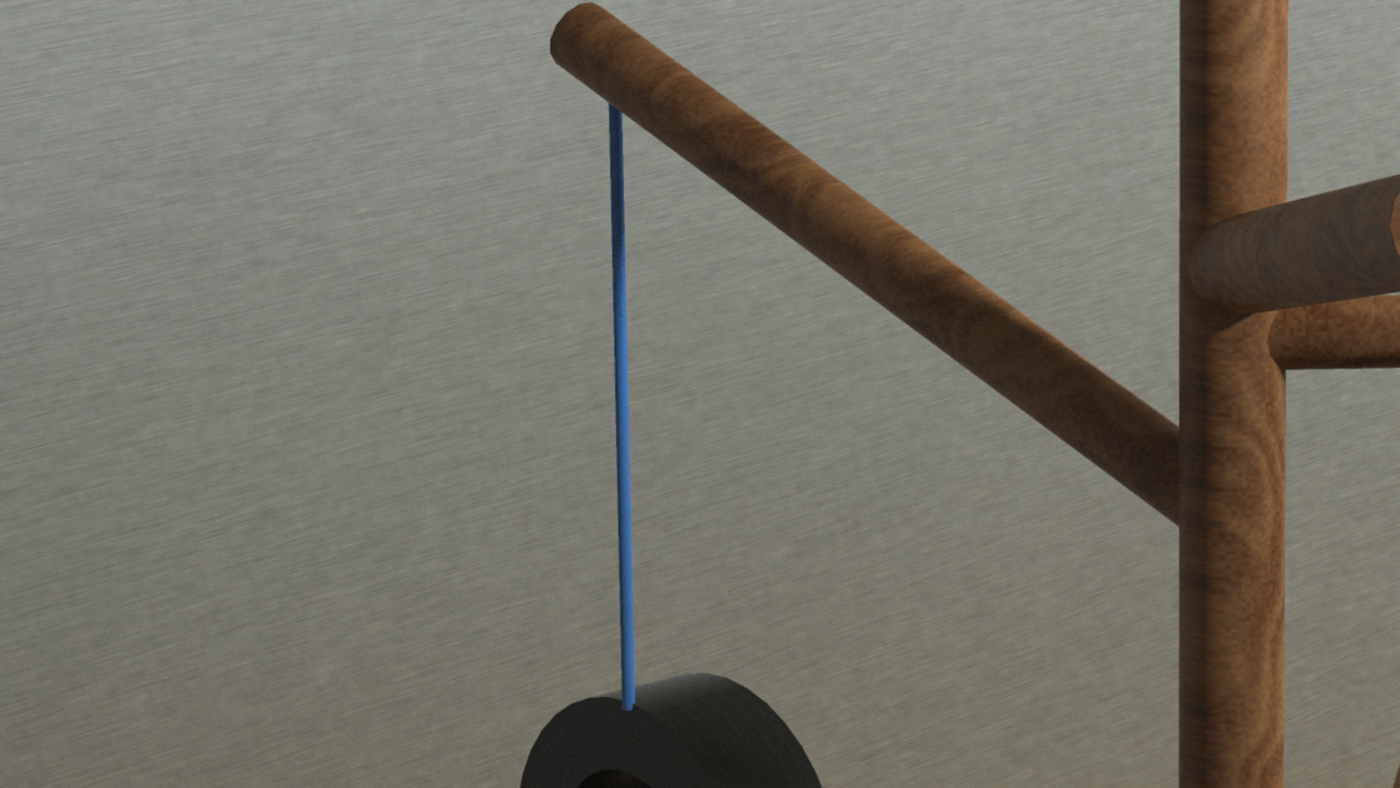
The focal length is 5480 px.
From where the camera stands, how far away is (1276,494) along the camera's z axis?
703mm

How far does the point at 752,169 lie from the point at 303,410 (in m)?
0.41

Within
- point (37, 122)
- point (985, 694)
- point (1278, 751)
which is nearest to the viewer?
point (1278, 751)

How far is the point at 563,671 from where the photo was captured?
48.85 inches

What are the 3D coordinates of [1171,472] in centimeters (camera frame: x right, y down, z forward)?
(6.1, 1.0, 70.9)

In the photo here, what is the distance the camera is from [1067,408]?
72.1 centimetres

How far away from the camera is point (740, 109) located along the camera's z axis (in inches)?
30.38

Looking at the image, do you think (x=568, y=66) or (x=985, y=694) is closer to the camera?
(x=568, y=66)

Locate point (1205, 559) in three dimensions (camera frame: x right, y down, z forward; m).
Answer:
(0.065, 0.021, 0.703)

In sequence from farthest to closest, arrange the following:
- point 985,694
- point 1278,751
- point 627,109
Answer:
point 985,694
point 627,109
point 1278,751

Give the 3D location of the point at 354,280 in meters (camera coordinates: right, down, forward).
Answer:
(-0.074, -0.024, 1.170)

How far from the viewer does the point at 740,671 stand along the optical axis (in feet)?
4.24

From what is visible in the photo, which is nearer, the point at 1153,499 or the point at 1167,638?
the point at 1153,499

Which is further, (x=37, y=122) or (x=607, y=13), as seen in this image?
(x=37, y=122)

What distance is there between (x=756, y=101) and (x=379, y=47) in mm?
130

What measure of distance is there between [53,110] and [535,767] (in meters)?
0.31

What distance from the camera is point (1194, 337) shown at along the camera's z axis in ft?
2.29

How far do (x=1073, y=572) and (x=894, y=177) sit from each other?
135 millimetres

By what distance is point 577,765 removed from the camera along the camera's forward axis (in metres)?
0.82

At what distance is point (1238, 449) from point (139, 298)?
46.1 cm

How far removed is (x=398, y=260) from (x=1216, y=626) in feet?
1.63

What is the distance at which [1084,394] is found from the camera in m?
0.72

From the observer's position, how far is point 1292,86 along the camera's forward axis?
1441mm
